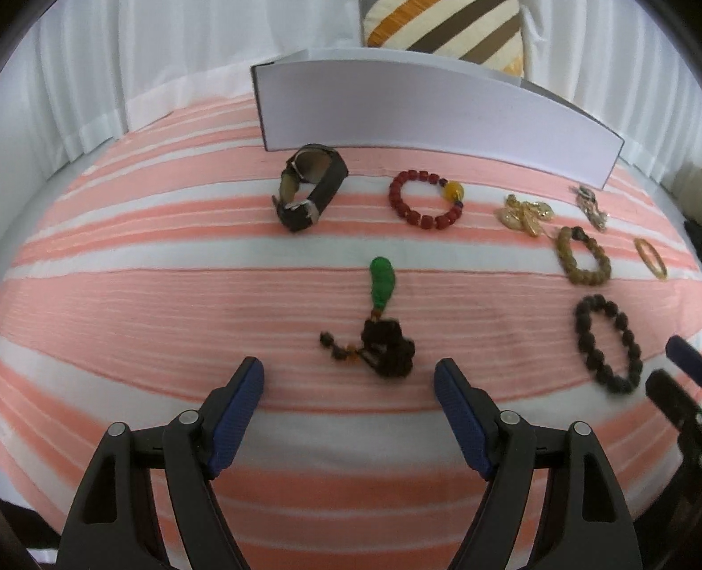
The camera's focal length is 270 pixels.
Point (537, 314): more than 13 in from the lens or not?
No.
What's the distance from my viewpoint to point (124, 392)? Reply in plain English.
From where the picture was taken, point (124, 392) is about 10.2 cm away.
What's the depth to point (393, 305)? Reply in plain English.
The distance from the camera to point (393, 305) is 14.2 cm.
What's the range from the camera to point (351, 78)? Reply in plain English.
Point (351, 78) sits 20.2 cm from the camera.
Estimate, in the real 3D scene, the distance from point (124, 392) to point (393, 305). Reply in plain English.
Point (124, 392) and point (393, 305) are 15.6 cm apart.
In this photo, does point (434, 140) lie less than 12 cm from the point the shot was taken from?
No.
